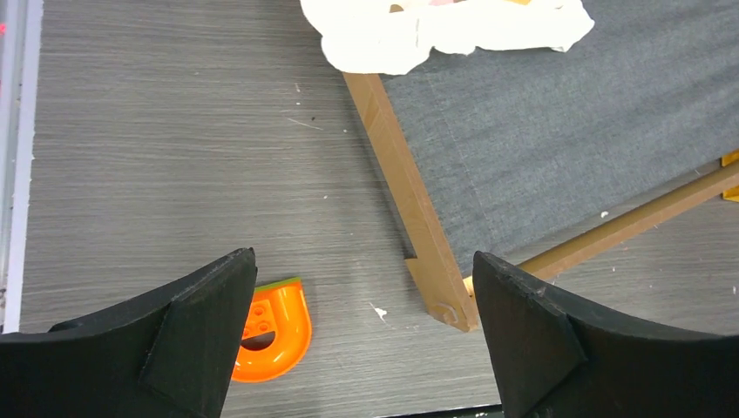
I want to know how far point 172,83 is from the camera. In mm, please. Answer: Approximately 373 mm.
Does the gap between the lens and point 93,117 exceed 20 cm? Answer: Yes.
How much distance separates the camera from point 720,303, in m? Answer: Looks like 0.435 m.
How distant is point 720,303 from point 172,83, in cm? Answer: ~65.3 cm
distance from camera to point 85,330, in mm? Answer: Its depth is about 65 mm.
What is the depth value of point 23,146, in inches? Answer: That's 13.6 in.
